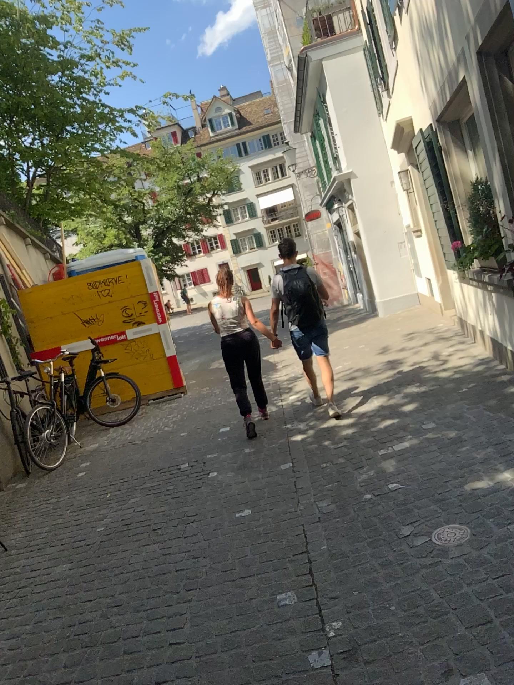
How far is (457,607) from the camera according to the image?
7.33ft

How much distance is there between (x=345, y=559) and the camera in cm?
281

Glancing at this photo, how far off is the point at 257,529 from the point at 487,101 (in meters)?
3.16

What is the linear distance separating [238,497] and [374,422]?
1.45 m

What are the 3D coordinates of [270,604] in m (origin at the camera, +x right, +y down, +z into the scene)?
(0.06, 1.20, 2.60)

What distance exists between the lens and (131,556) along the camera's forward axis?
343 centimetres

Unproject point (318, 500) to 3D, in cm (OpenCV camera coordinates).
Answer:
(38, 100, 360)

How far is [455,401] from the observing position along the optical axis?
470 cm

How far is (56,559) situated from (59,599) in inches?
22.8

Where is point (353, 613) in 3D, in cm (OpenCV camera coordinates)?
(40, 113, 239)

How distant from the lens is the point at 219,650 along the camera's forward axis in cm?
237

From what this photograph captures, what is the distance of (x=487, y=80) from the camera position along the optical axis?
381 cm

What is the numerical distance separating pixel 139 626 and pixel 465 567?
150 cm

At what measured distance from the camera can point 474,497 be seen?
3025mm

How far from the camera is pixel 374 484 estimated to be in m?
3.58

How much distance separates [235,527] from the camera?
3525 mm
